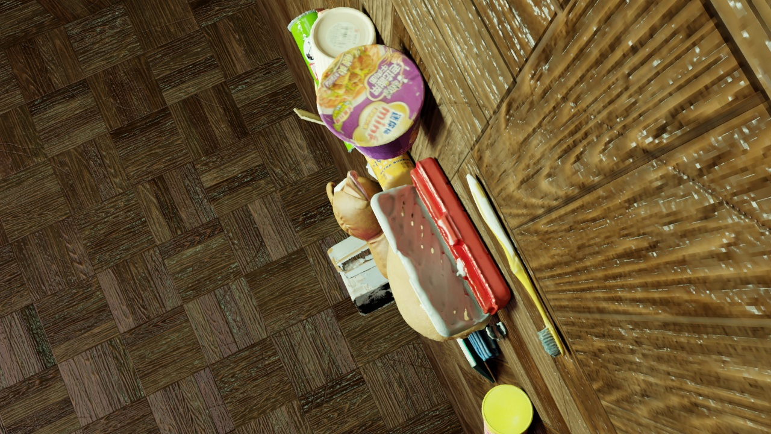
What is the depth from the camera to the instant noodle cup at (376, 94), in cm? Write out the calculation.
Edge pixels: (375, 43), (374, 159)
Physical size across the line of sight ≈ 12.7 cm
Size in the image = √((375 - 374)² + (159 - 43)²) = 116 px
Focal length ≈ 550 px
Depth = focal length · physical size / size in the image = 550 · 12.7 / 116 = 60.2 cm
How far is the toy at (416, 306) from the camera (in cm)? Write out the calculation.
Edge pixels: (388, 239), (490, 319)
Physical size across the line of sight ≈ 18.0 cm
Size in the image = √((490 - 388)² + (319 - 239)²) = 130 px
Depth = focal length · physical size / size in the image = 550 · 18.0 / 130 = 76.2 cm
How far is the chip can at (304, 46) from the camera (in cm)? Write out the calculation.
Edge pixels: (316, 9), (349, 151)
Physical size across the line of sight ≈ 24.7 cm
Size in the image = √((349 - 316)² + (151 - 9)²) = 146 px
Depth = focal length · physical size / size in the image = 550 · 24.7 / 146 = 93.0 cm
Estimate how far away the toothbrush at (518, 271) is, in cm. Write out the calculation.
Edge pixels: (467, 174), (558, 355)
Physical size across the line of sight ≈ 19.1 cm
Size in the image = √((558 - 467)² + (355 - 174)²) = 203 px
Depth = focal length · physical size / size in the image = 550 · 19.1 / 203 = 51.7 cm
